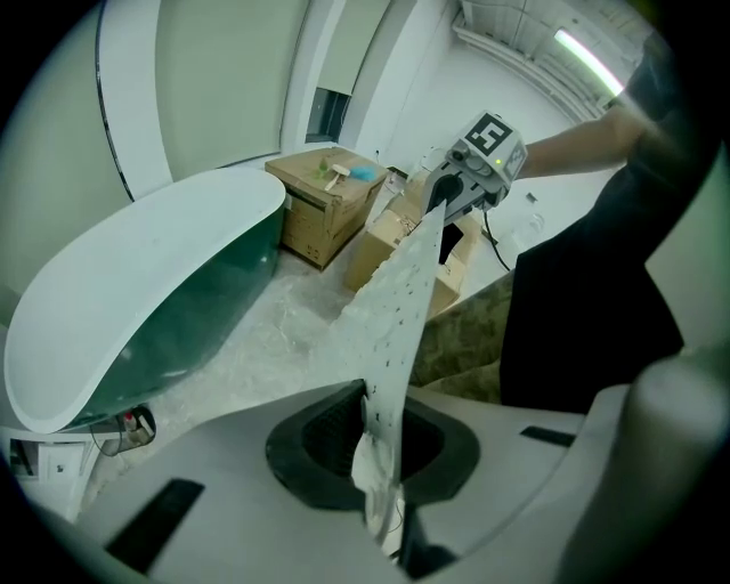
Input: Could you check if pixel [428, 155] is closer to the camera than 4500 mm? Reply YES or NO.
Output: YES
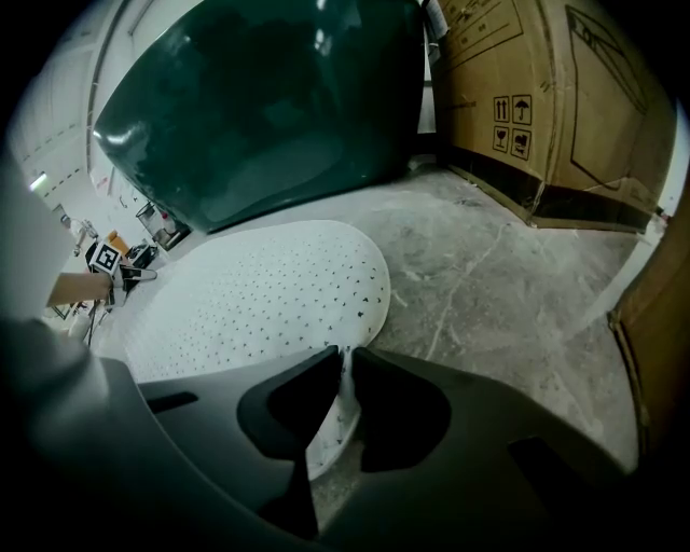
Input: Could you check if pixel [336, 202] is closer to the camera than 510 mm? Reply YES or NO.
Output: YES
